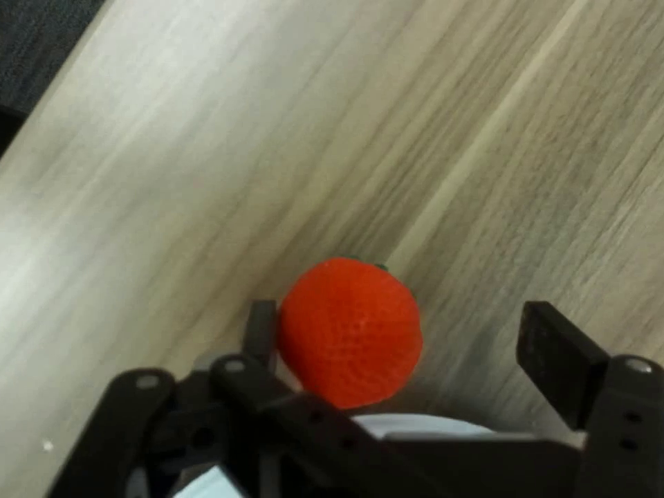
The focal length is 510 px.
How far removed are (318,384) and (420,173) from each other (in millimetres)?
84

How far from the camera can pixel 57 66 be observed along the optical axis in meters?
1.014

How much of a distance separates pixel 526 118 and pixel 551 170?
0.072 ft

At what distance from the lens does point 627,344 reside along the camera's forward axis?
0.689 ft

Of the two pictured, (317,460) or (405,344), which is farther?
(405,344)

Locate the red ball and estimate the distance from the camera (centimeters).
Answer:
(349, 333), 13.9 centimeters

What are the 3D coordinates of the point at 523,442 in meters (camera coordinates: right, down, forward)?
(0.036, 0.036, 0.097)

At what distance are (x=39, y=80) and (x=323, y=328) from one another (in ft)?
3.675

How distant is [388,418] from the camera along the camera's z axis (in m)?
0.171

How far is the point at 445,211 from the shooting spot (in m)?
0.185

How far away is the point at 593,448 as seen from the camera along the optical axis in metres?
0.086

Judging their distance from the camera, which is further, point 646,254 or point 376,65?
point 646,254

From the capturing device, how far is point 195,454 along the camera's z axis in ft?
0.369

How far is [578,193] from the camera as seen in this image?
196mm

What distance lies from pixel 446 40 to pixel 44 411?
185 millimetres

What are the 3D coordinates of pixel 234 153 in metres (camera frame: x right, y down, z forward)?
(-0.032, -0.032, 0.166)

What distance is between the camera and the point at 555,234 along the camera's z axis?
7.73 inches

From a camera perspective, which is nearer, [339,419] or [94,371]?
[339,419]
